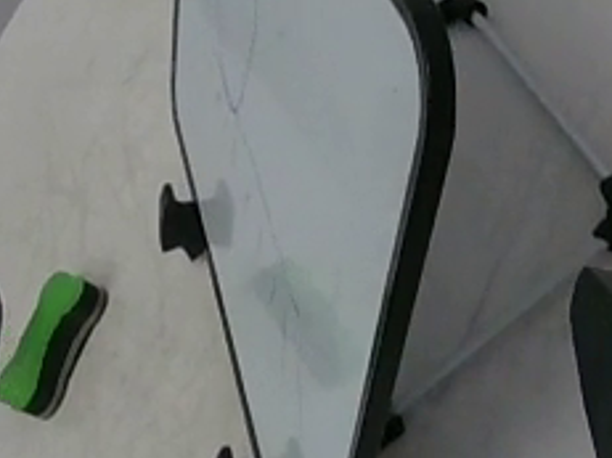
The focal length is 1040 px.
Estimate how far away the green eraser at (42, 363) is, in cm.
50.2
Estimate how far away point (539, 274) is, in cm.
34.0
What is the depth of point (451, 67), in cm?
18.4
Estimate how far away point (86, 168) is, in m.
0.619
